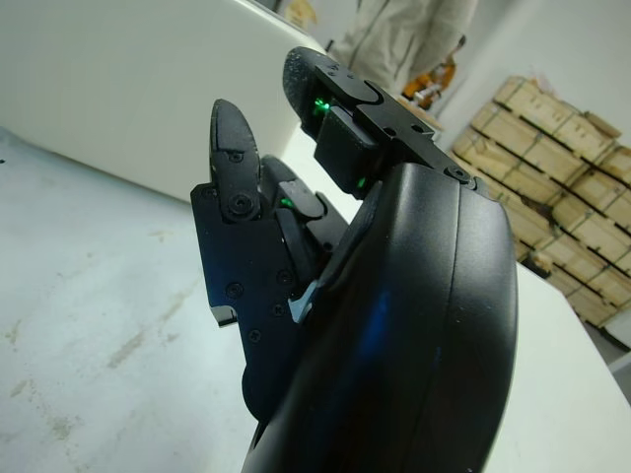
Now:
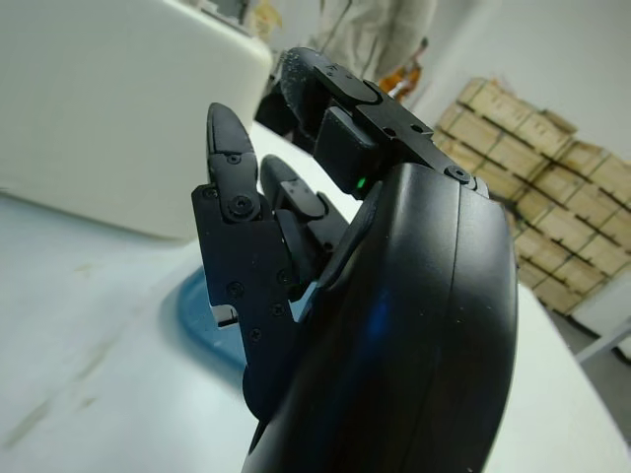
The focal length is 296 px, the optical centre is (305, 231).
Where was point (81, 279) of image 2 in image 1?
[157, 243]
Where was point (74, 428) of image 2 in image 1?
[159, 358]
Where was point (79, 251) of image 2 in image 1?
[154, 221]
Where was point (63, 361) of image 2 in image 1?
[148, 306]
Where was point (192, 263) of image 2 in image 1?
hidden
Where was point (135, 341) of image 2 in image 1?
[202, 297]
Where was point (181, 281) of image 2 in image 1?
hidden
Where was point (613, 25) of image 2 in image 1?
out of view
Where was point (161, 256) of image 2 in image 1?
hidden
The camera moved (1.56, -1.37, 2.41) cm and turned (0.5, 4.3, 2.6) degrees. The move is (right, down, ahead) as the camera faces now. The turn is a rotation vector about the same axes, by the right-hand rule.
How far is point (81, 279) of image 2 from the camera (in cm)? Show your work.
Match in image 1: (157, 243)
Lens distortion: small
Without the rotation = (157, 243) rotated by (-0.5, -4.3, -2.6) degrees = (129, 254)
Parallax in x = 129 − 81 = 48 px
Pixels from centre = 129 − 305 = -176 px
Depth = (focal length × move right − pixels from centre × move ahead) / parallax = (296 × 1.56 − (-176) × 2.41) / 48 = (461.76 − (-424.16)) / 48 = 885.92 / 48 = 18.5 cm
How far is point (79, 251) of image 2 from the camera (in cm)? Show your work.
Match in image 1: (154, 221)
Lens distortion: small
Without the rotation = (154, 221) rotated by (-0.5, -4.3, -2.6) degrees = (125, 231)
Parallax in x = 125 − 79 = 46 px
Pixels from centre = 125 − 305 = -180 px
Depth = (focal length × move right − pixels from centre × move ahead) / parallax = (296 × 1.56 − (-180) × 2.41) / 46 = (461.76 − (-433.8)) / 46 = 895.56 / 46 = 19.5 cm
